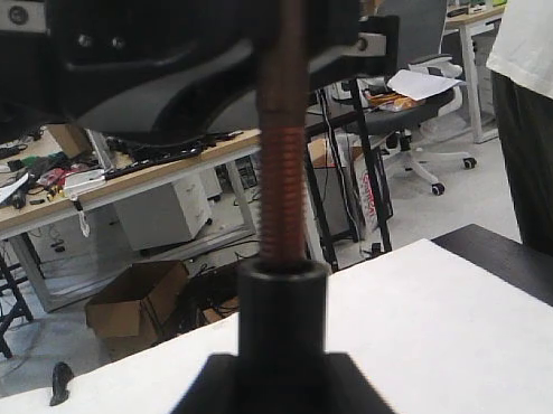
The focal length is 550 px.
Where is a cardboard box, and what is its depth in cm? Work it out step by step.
Location: (129, 313)
Opposite edges: (91, 327), (181, 289)
Apparent size = √((181 − 91)² + (327 − 289)²) = 98 px
Real size ≈ 36.1 cm
Depth = focal length × real size ÷ apparent size = 550 × 36.1 ÷ 98 = 202.6 cm
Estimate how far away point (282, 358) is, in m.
0.104
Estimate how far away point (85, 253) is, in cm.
347.0
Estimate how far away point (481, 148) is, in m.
3.195
